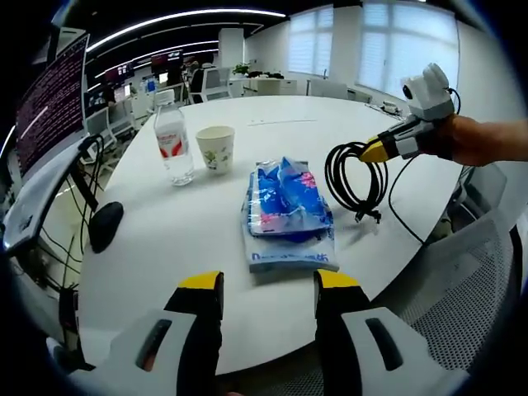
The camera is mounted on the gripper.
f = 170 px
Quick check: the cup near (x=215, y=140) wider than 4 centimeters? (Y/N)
Y

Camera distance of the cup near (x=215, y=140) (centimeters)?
27.4

